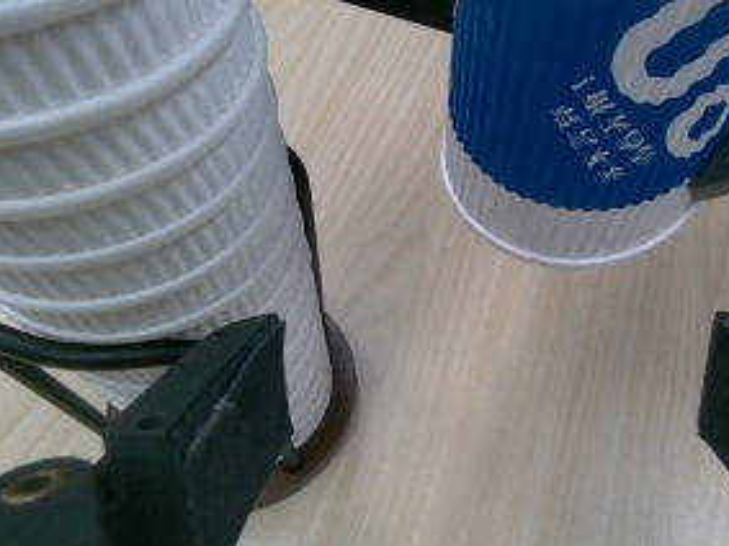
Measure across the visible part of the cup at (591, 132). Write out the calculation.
Real size ≈ 6.4 cm
Opposite edges: (446, 132), (725, 132)
Apparent size = 725 - 446 = 279 px
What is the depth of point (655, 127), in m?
0.108
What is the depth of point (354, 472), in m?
0.248
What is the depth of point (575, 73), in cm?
10.0
